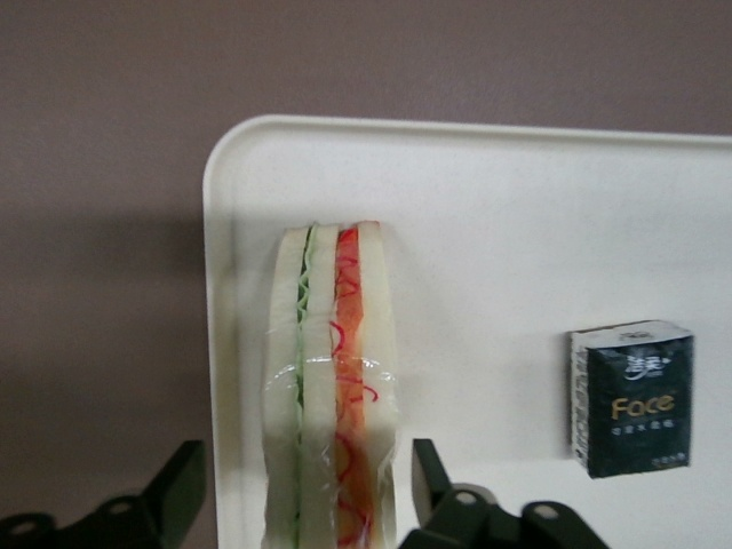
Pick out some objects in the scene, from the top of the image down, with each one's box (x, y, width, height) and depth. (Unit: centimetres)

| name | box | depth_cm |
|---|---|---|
| white tray | [204, 117, 528, 432] | 22.4 |
| wrapped sandwich | [263, 222, 134, 327] | 14.1 |
| black tissue pack | [571, 320, 123, 158] | 20.8 |

